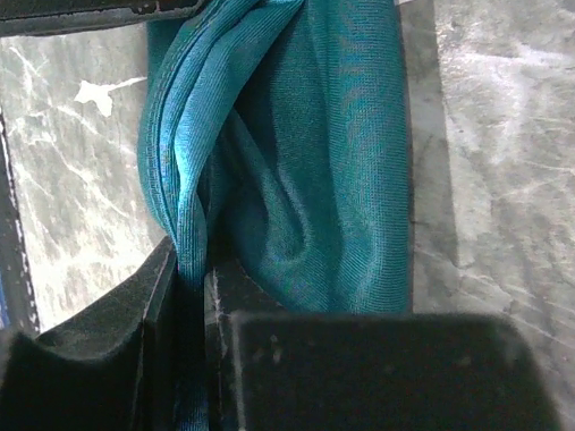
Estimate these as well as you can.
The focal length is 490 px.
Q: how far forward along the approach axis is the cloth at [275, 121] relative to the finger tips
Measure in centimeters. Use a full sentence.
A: The forward distance from the fingertips along the tool axis to the cloth at [275, 121] is 2.0 cm.
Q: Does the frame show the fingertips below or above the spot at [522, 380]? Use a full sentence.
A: In the frame, the fingertips are above the spot at [522, 380].
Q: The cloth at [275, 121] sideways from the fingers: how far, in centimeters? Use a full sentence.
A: The left/right gap between the gripper fingers and the cloth at [275, 121] measures 2.2 cm right.
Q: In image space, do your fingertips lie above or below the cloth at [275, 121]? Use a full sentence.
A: In the image, the fingertips are below the cloth at [275, 121].
